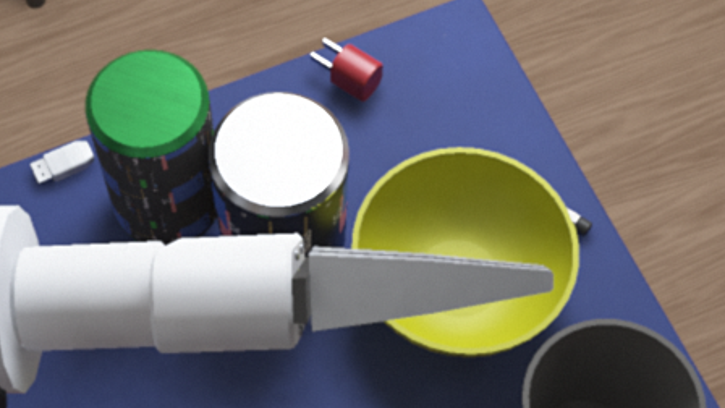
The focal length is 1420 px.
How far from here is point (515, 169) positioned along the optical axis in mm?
813

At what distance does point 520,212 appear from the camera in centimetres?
82.8

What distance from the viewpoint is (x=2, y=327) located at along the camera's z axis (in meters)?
0.59

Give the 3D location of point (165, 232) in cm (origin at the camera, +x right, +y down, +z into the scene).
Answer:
(-11.3, 1.6, 81.1)

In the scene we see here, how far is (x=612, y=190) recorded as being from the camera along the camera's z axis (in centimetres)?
184.8

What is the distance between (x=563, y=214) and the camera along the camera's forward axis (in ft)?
2.62

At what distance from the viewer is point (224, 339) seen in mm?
579

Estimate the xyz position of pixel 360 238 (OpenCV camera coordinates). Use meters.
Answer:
(-0.001, 0.019, 0.795)

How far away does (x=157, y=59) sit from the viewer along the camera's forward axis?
2.459 ft

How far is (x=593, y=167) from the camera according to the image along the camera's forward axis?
1862 mm

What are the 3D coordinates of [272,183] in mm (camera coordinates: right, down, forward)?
(-46, -10, 732)

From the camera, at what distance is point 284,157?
0.74 m
